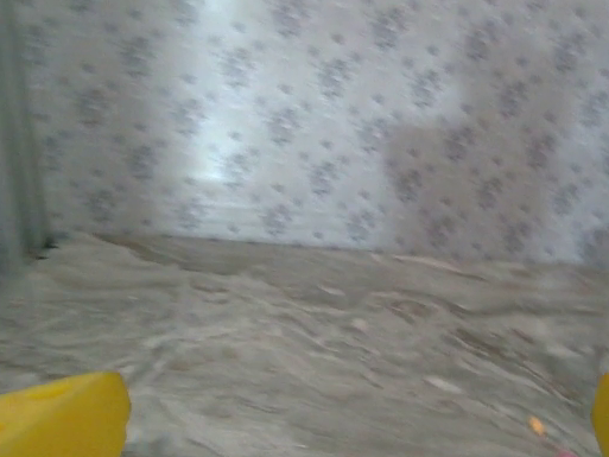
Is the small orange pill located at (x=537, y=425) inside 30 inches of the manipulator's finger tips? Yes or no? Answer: yes
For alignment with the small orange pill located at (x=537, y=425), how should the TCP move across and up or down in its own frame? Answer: right 6.0 inches / down 10.0 inches
